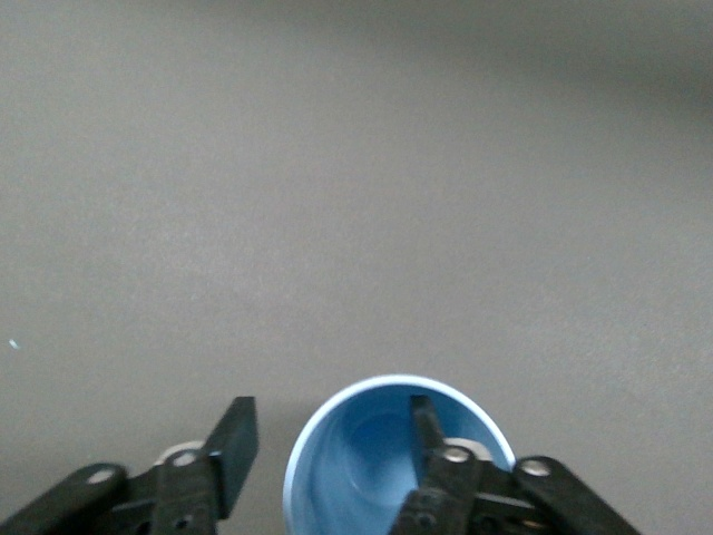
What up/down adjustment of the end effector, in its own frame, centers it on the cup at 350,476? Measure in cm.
4.9 centimeters down
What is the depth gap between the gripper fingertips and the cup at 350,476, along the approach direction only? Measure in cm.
about 5.6 centimeters
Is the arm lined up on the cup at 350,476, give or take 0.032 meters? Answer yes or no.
no
